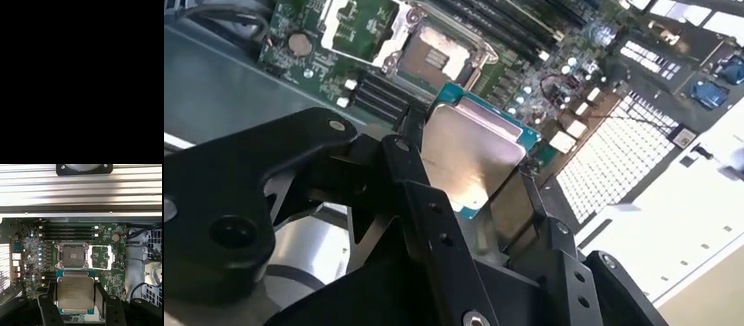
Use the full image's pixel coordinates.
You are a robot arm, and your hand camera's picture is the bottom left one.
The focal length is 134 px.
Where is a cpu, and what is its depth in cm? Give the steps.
Position in the image: (75, 295)
Edges: (74, 270), (74, 313)
Size in the image = 313 - 270 = 43 px
Real size ≈ 5.1 cm
Distance from the camera = focal length · real size / size in the image = 134 · 5.1 / 43 = 15.9 cm
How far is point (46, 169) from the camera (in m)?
0.22
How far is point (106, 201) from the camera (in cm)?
21.5
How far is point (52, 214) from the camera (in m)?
0.22
